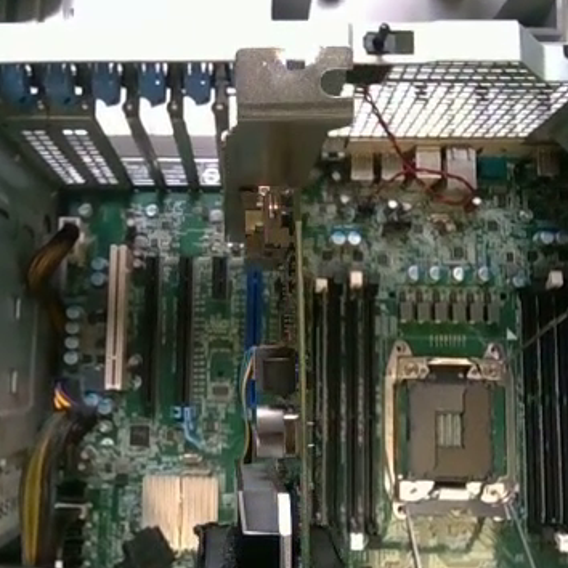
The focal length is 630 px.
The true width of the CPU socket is 3.0 in.
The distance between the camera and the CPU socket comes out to 14.4 in.
